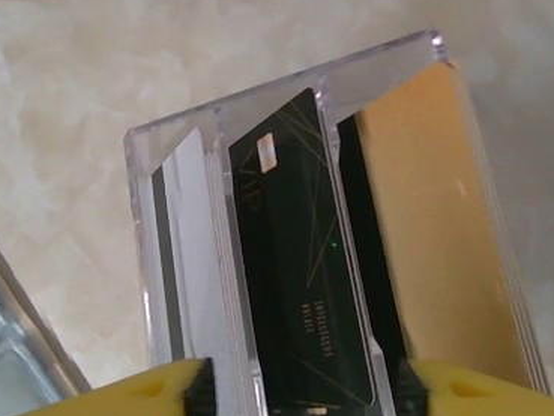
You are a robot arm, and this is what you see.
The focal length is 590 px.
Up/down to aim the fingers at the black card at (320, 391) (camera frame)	down
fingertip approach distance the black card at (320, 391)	1.8 inches
